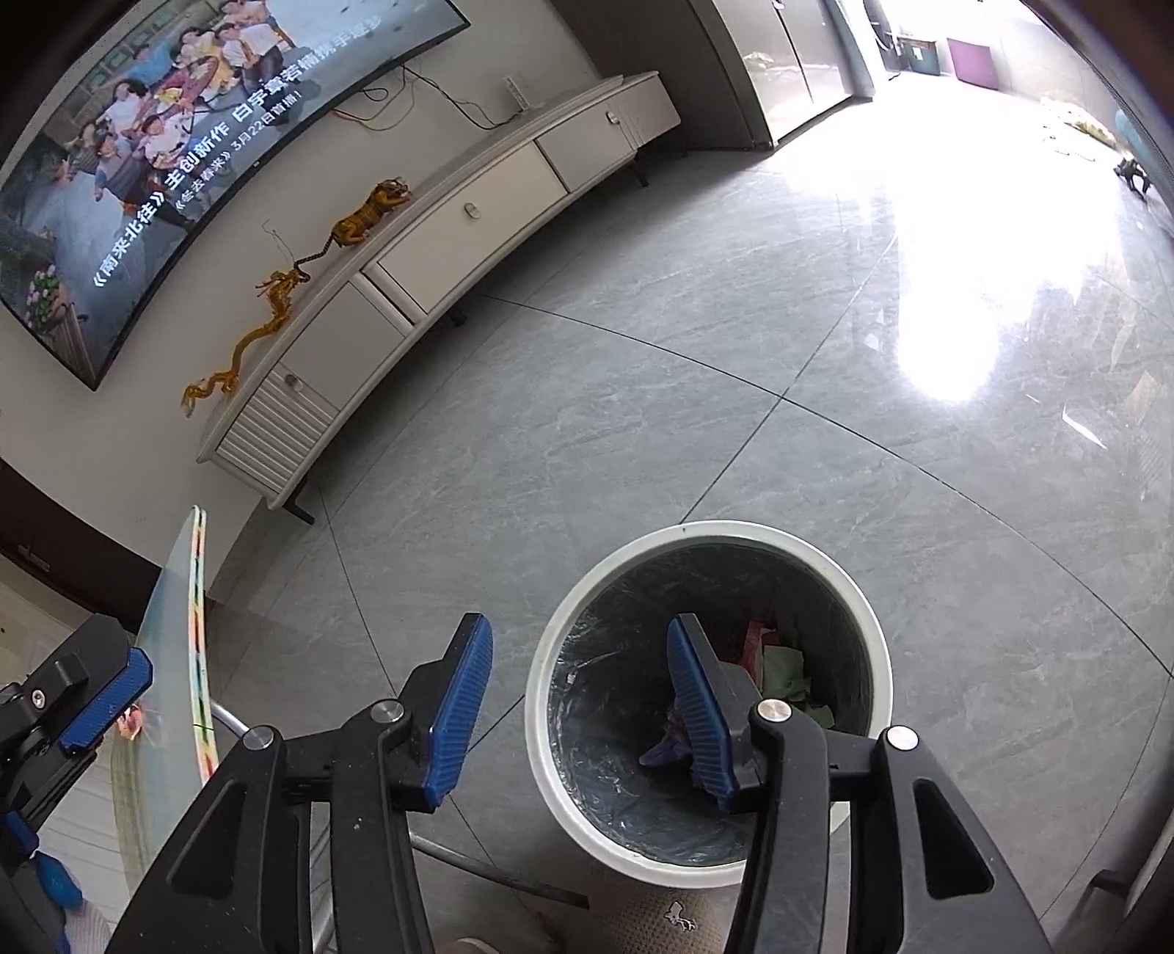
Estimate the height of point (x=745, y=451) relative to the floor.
0.0 inches
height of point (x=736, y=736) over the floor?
18.3 inches
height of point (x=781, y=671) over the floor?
4.2 inches
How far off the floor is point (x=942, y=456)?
0.0 inches
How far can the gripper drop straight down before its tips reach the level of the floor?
17.1 inches
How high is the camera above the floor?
21.7 inches
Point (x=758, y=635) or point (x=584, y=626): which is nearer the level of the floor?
Point (x=758, y=635)
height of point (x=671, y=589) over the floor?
8.6 inches
